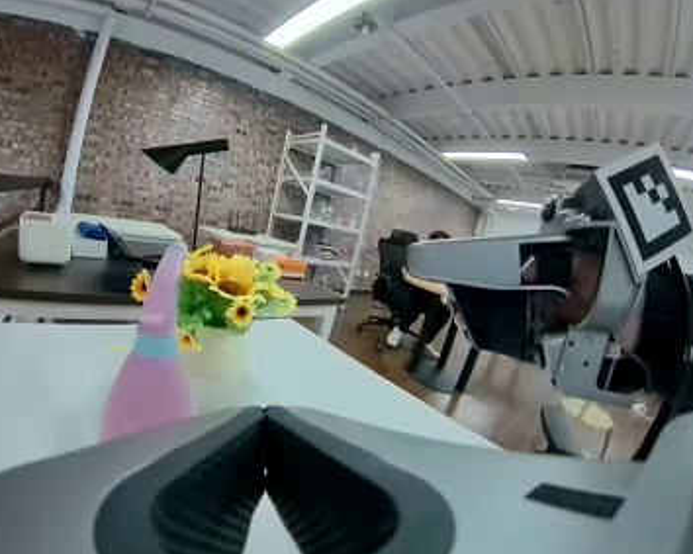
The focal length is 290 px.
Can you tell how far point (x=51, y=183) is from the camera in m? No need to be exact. 1.5 m
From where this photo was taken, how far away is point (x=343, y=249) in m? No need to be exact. 4.1 m
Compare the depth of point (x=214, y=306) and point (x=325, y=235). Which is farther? point (x=325, y=235)
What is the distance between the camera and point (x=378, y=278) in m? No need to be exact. 3.2 m
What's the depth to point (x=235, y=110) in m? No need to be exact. 2.6 m
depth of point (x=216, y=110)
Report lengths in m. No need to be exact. 2.5 m
